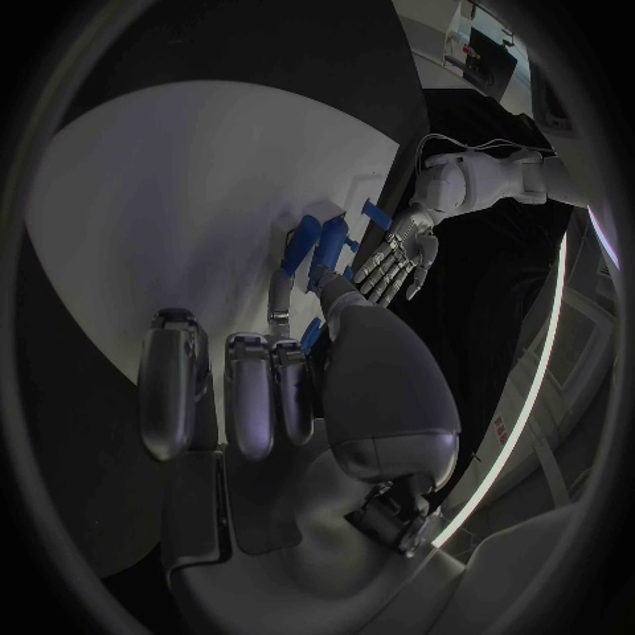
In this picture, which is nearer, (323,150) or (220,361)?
(323,150)

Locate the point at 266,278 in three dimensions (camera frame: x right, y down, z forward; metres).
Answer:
(-0.040, -0.027, 0.148)

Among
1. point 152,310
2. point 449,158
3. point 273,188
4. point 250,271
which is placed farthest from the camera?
point 449,158

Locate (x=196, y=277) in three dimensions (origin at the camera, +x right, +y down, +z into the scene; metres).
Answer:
(-0.065, -0.018, 0.086)

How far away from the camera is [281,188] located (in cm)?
10.5

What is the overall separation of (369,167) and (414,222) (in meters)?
0.203

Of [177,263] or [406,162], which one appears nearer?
[177,263]

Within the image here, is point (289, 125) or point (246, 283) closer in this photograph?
point (289, 125)

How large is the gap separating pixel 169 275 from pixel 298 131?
9.9 cm

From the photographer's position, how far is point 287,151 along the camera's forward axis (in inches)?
3.58

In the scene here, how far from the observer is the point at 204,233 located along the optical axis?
0.252 feet

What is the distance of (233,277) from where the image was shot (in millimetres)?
113

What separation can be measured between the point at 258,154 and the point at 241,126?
0.018 meters

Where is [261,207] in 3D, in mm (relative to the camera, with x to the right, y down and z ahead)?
(-32, -55, 101)

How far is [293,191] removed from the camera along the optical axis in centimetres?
11.6

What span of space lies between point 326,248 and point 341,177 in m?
0.074

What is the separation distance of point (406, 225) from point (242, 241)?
370 millimetres

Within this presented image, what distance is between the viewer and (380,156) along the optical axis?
20.9 centimetres

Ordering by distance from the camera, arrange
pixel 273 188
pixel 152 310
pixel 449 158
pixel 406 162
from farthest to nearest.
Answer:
pixel 406 162 > pixel 449 158 > pixel 273 188 > pixel 152 310

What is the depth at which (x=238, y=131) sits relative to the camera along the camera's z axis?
0.061 meters

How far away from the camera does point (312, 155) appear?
0.110 m

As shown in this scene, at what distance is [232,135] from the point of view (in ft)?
0.195

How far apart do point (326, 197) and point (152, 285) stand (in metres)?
0.150
